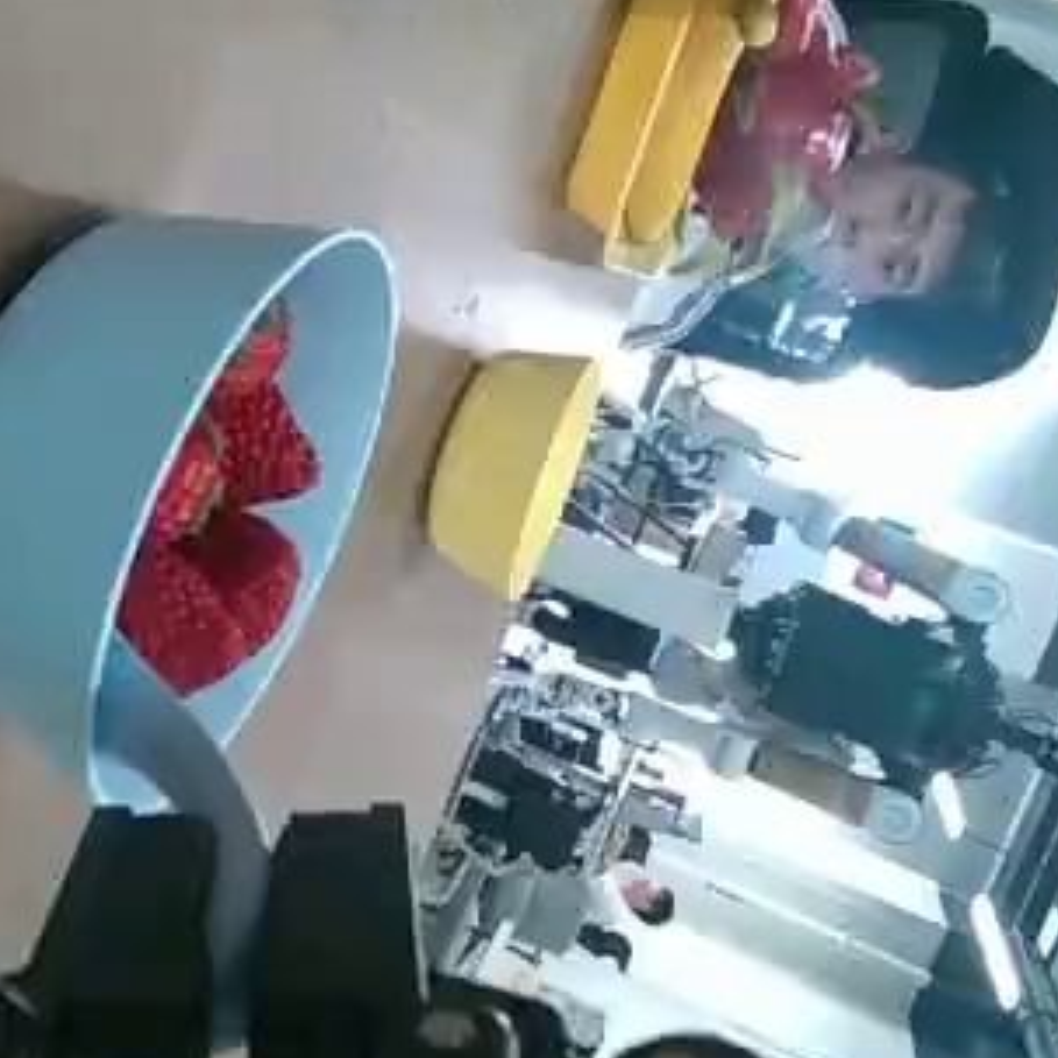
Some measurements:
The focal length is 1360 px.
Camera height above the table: 12.9 cm
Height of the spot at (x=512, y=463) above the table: 3.8 cm
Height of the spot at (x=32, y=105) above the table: 0.0 cm
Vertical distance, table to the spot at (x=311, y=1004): 11.2 cm
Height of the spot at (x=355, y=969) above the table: 11.4 cm
